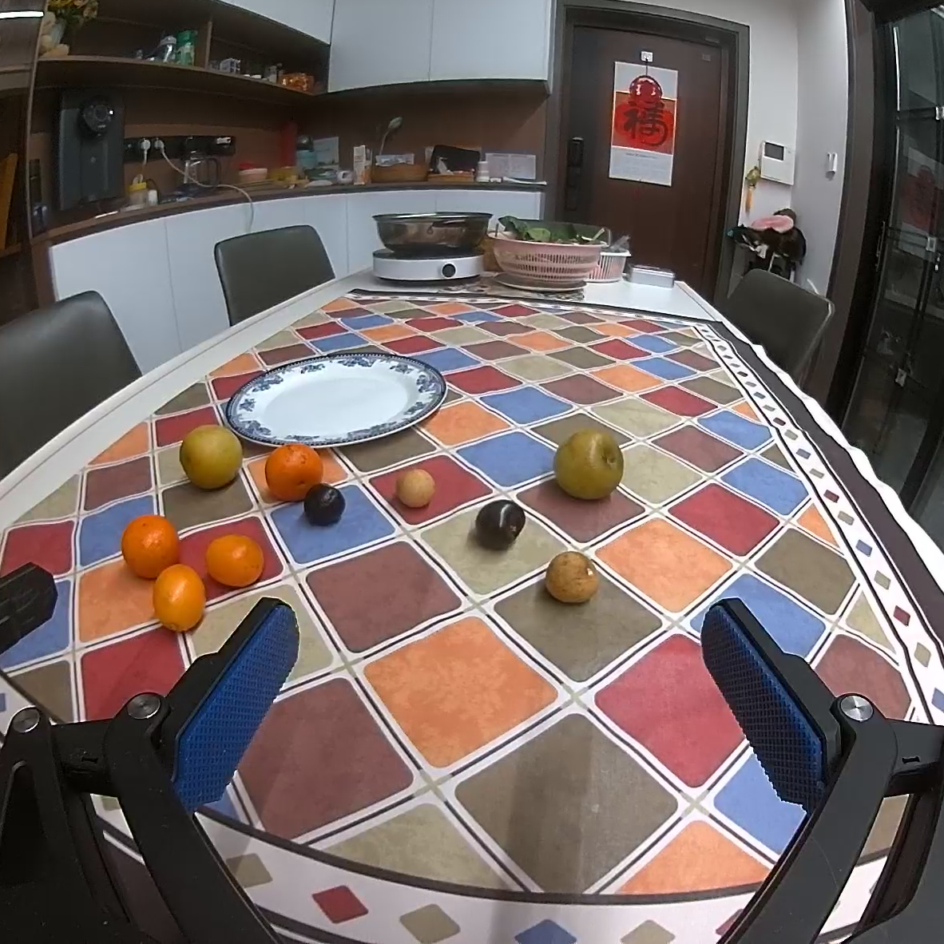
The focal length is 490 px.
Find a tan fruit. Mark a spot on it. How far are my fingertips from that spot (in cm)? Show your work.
Where the fingertips would meet: at (504, 591), depth ≈ 12.9 cm
Tan fruit: at (569, 578), depth ≈ 24.9 cm
Ahead = object depth − fingertip depth = 24.9 − 12.9 = 12.0 cm
Right of the fingertips ≈ 3.5 cm
Down from the fingertips ≈ 2.7 cm
Straight-line distance = √(ahead² + right² + down²) = √(12.0² + 3.5² + 2.7²) = 12.8 cm
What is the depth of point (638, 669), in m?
0.22
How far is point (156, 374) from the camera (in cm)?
53.3
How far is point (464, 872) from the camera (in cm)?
13.2
